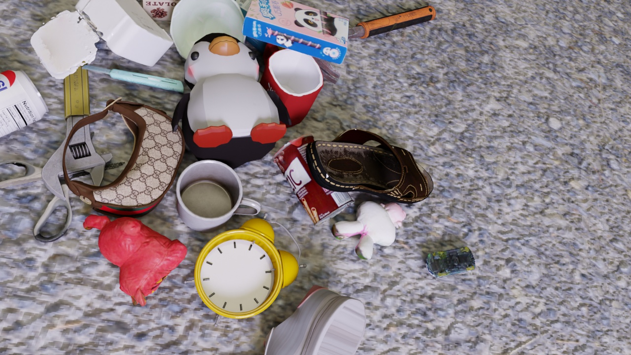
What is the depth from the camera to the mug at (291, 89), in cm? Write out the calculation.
Edges: (291, 49), (291, 126)
True size across the line of sight: about 12.0 cm
Size in pixels = 126 - 49 = 77 px
Focal length: about 450 px
Depth = focal length * true size / size in pixels = 450 * 12.0 / 77 = 70.1 cm
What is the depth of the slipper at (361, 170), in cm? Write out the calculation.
Edges: (306, 153), (430, 176)
True size across the line of sight: about 18.8 cm
Size in pixels = sqrt((430 - 306)^2 + (176 - 153)^2) = 126 px
Depth = focal length * true size / size in pixels = 450 * 18.8 / 126 = 67.1 cm
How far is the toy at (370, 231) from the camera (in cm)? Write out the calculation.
Edges: (355, 250), (405, 212)
True size across the line of sight: about 9.6 cm
Size in pixels = sqrt((405 - 355)^2 + (250 - 212)^2) = 63 px
Depth = focal length * true size / size in pixels = 450 * 9.6 / 63 = 68.6 cm
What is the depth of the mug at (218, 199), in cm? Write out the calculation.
Edges: (176, 204), (260, 204)
True size across the line of sight: about 11.5 cm
Size in pixels = 260 - 176 = 84 px
Depth = focal length * true size / size in pixels = 450 * 11.5 / 84 = 61.6 cm
